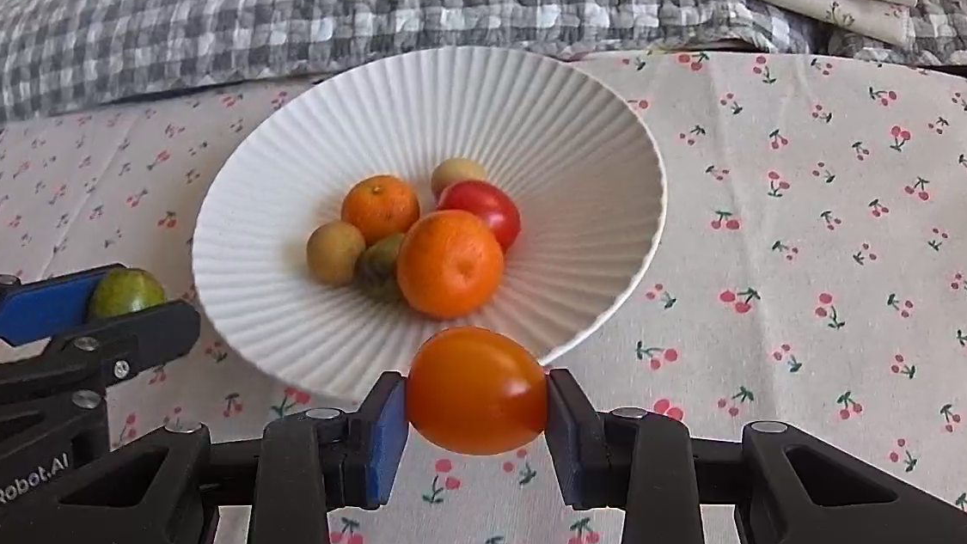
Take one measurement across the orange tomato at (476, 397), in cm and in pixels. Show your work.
Real span ≈ 2.7 cm
Edges: (476, 328), (476, 454)
Span in the image = 454 - 328 = 126 px
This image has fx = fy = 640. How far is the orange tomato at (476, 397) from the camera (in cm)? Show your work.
Distance = focal length * real span / span in the image = 640 * 2.7 / 126 = 13.7 cm
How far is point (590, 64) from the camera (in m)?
0.368
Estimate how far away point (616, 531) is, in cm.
20.6
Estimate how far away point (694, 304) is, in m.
0.268
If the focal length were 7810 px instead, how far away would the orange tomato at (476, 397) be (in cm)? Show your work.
Distance = focal length * real span / span in the image = 7810 * 2.7 / 126 = 167.4 cm
